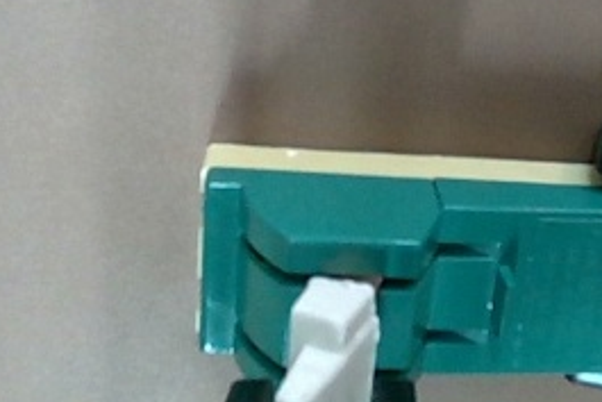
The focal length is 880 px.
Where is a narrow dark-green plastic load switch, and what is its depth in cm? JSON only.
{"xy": [505, 264], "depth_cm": 19.7}
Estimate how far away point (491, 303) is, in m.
0.200
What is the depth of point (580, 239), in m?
0.197
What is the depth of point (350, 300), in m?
0.164
